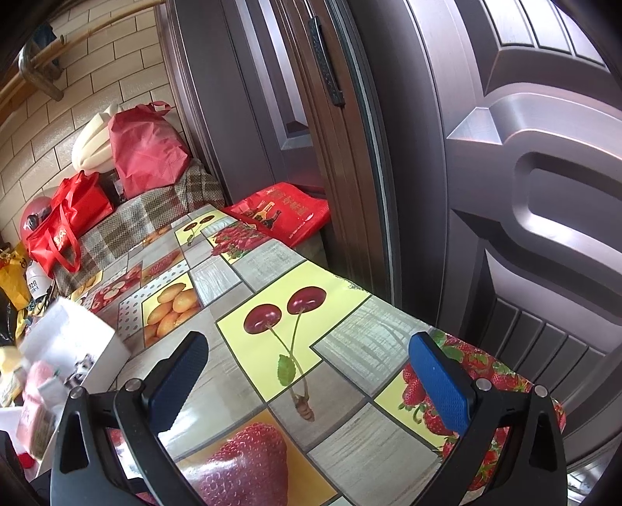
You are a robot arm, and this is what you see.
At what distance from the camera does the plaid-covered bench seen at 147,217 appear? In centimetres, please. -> 65.0
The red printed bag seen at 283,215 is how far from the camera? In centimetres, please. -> 68.4
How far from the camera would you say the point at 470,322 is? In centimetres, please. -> 42.0
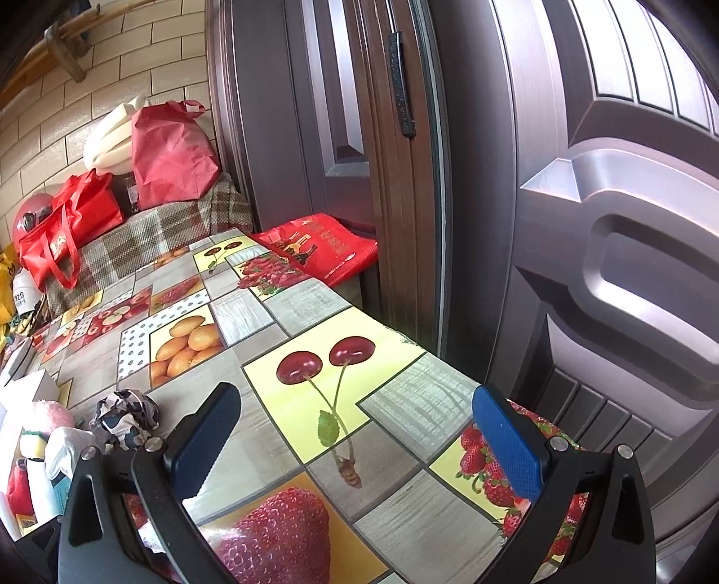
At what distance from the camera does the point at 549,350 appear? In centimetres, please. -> 37.5
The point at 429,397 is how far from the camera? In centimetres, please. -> 18.0
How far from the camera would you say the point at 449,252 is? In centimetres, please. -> 34.3
